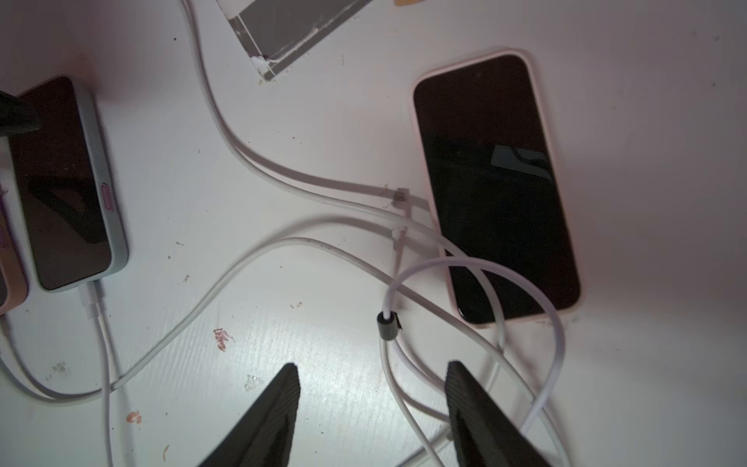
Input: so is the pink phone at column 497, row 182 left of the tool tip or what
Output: no
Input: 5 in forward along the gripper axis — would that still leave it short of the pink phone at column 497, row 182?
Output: no
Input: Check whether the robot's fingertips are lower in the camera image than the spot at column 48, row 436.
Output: no
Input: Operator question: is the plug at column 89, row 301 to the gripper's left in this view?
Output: yes
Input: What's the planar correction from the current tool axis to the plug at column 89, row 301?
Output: left by 8.4 in, down by 1.8 in
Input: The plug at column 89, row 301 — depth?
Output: 7.8 in
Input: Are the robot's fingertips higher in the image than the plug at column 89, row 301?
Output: no
